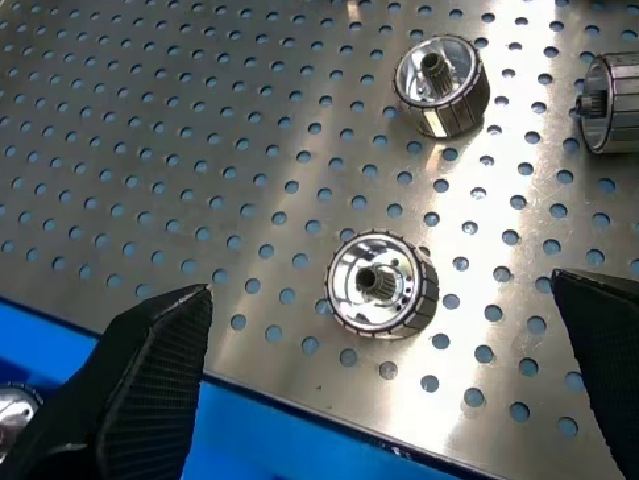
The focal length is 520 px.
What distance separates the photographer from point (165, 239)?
243mm

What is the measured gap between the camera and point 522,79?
0.761 ft

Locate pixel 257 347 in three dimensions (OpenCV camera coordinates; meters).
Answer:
(-0.024, 0.043, 0.209)

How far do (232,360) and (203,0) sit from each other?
0.697ft

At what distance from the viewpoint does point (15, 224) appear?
269 mm

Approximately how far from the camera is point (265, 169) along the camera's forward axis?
9.64 inches

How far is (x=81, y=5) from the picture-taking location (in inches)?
12.80

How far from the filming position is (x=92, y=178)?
0.884 feet

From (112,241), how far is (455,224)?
0.159m

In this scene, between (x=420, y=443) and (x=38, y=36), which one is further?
(x=38, y=36)

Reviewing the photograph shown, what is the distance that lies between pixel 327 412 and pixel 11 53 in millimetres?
297

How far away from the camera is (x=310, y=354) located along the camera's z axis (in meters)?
0.204

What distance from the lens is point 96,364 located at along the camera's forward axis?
72mm

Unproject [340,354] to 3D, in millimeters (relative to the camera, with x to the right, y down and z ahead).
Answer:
(8, 44, 202)

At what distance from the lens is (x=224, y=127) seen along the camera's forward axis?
10.29 inches

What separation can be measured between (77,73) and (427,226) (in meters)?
0.227

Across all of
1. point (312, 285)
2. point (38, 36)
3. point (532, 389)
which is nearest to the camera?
point (532, 389)

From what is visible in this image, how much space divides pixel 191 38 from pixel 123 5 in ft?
0.209

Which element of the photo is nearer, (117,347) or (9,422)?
(117,347)

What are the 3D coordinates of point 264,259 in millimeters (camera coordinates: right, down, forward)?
(-24, 8, 225)

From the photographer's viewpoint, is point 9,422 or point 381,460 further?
point 9,422

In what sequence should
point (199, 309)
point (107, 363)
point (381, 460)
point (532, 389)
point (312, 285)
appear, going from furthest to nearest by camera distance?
point (312, 285) → point (532, 389) → point (381, 460) → point (199, 309) → point (107, 363)

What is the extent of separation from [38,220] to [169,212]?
75 mm
